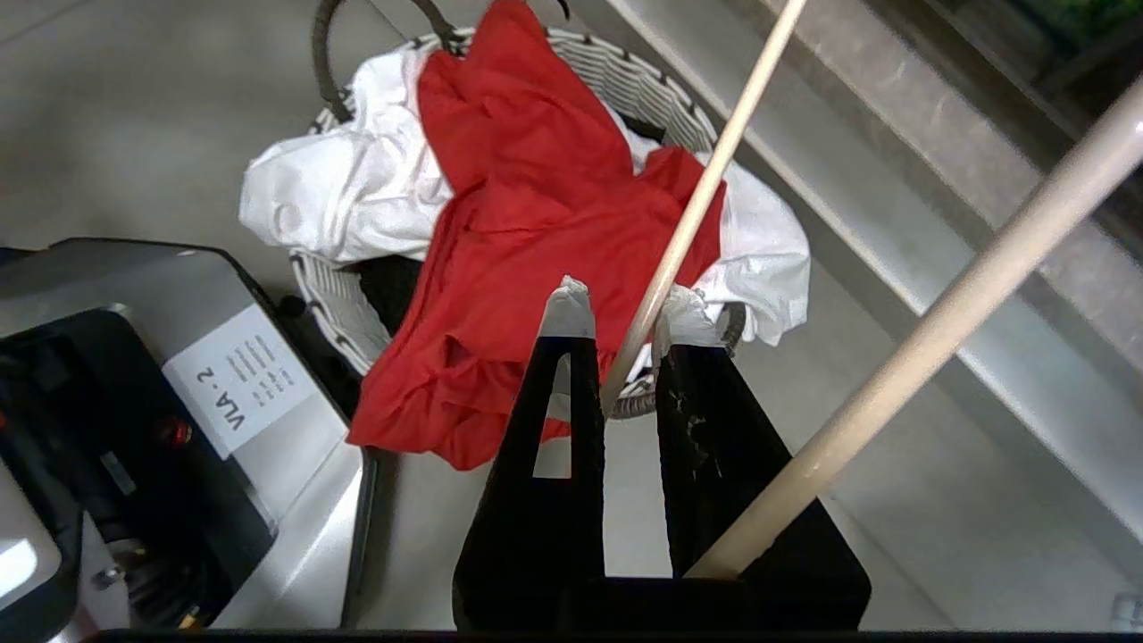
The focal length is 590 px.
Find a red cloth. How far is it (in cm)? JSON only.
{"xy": [554, 215], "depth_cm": 40.1}
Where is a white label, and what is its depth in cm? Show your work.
Position in the image: (239, 380)
Opposite edges: (190, 413), (288, 346)
Apparent span = √((288 - 190)² + (413 - 346)²) = 119 px
Physical span ≈ 9.9 cm
Distance = focal length · physical span / apparent span = 590 · 9.9 / 119 = 49.1 cm
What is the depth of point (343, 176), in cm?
45.1
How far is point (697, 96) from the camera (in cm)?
80.5
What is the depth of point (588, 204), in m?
0.398
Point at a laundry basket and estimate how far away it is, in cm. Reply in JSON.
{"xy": [632, 86], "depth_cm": 53.1}
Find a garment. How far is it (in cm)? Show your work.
Position in the image: (346, 193)
Opposite edges: (252, 162), (432, 154)
Apparent span = √((432 - 252)² + (162 - 154)²) = 180 px
Physical span ≈ 14.1 cm
Distance = focal length · physical span / apparent span = 590 · 14.1 / 180 = 46.2 cm
